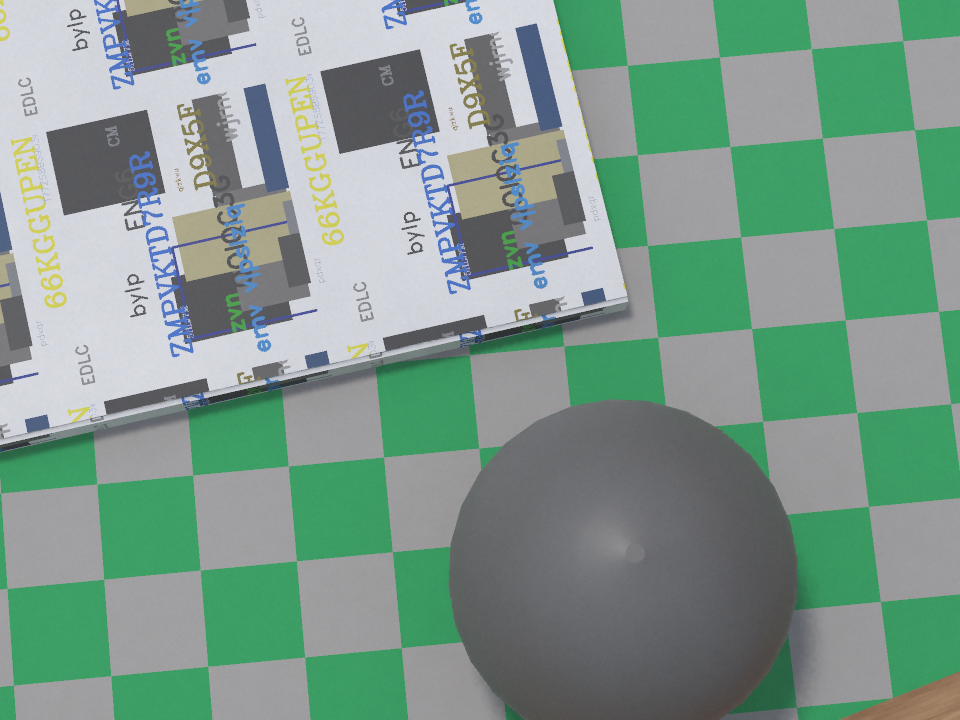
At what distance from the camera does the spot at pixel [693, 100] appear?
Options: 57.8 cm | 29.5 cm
57.8 cm
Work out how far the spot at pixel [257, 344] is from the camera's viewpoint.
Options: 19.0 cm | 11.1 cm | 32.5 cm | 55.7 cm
55.7 cm
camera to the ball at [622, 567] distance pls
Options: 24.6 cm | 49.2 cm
49.2 cm
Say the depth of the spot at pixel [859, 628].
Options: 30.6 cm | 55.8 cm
55.8 cm
